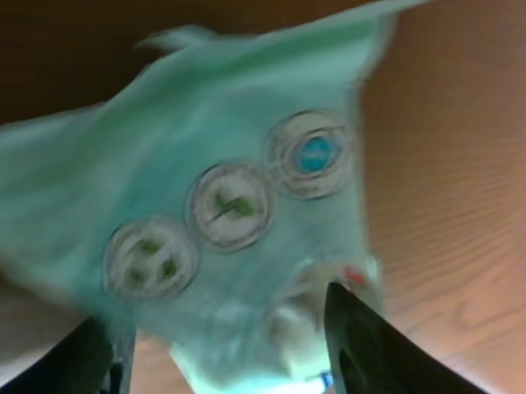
Query: What is the distance that the fingertips are from the teal packet located at [37, 191] in cm?
Result: 5.3 cm from the fingertips.
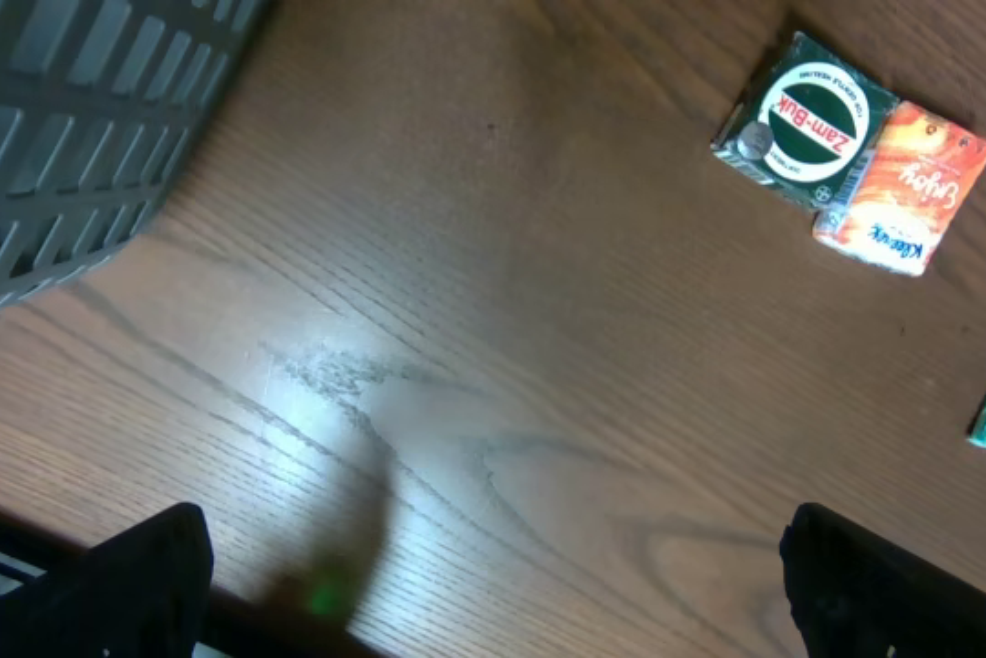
Query: What is the distance that the fingertips are from the teal packet located at [798, 136] in cm?
Result: 27.7 cm from the fingertips.
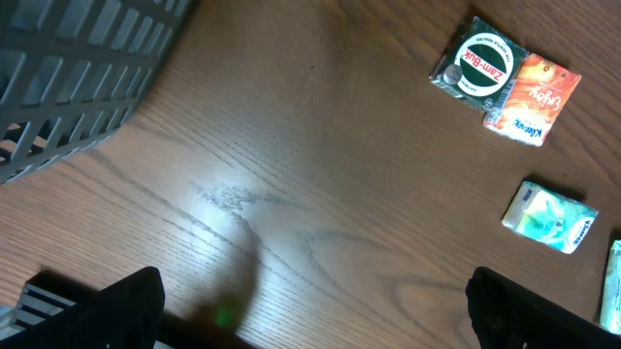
Query: What is the distance that the fingertips are from the teal packet located at [546, 217] in cm?
Result: 32.7 cm from the fingertips.
